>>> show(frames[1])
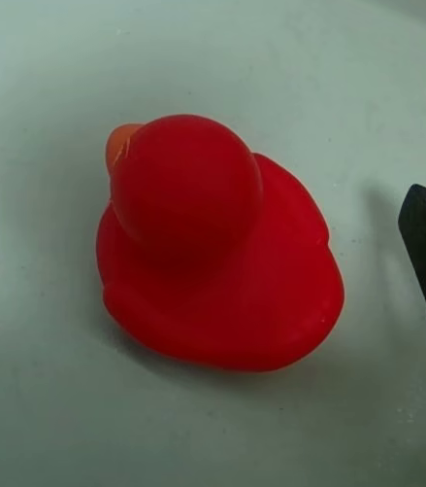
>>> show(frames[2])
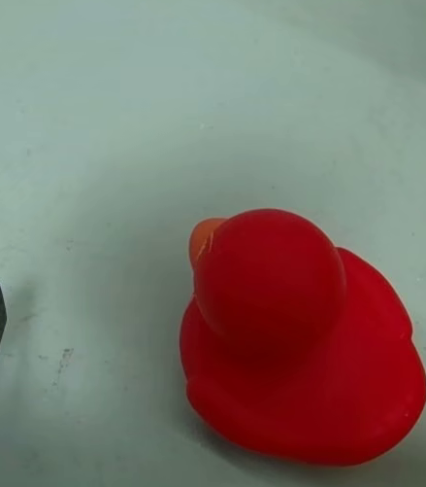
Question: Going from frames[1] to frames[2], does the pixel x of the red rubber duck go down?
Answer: No

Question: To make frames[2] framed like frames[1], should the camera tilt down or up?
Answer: Down

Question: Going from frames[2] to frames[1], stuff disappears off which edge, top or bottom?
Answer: Top

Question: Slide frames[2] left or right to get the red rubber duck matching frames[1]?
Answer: Left

